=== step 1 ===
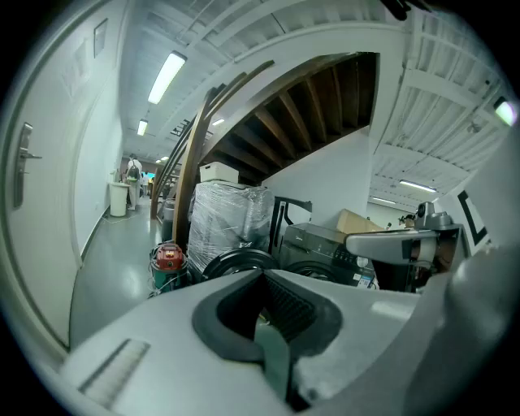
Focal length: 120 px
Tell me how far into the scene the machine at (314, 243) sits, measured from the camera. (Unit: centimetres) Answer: Close to 67.3 centimeters.
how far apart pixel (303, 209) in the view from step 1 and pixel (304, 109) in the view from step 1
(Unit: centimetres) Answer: Roughly 115.3 centimeters in a straight line.
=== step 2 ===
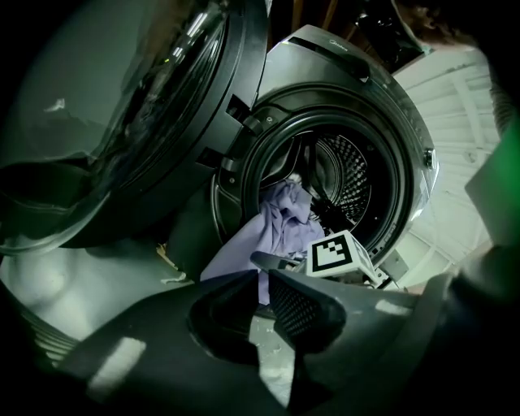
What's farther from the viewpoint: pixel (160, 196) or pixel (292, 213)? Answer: Pixel (292, 213), by depth.
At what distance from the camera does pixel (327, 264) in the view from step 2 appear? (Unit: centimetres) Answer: The depth is 13.9 centimeters.
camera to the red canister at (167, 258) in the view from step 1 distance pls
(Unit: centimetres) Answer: Around 76.7 centimeters.
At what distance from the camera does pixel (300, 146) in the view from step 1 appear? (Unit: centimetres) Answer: Around 168.8 centimeters.
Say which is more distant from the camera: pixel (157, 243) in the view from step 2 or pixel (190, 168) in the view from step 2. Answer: I think pixel (157, 243) in the view from step 2.
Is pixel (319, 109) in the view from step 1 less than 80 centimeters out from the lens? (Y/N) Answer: N
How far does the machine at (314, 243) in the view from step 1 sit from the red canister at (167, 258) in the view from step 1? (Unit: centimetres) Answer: ~104.8 centimeters
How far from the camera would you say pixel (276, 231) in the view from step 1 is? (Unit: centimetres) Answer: Depth: 153.2 centimeters.
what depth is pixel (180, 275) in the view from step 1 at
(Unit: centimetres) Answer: Its depth is about 81.9 centimeters.
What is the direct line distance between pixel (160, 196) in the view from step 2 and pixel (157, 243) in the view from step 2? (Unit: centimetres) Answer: Roughly 37.2 centimeters in a straight line.
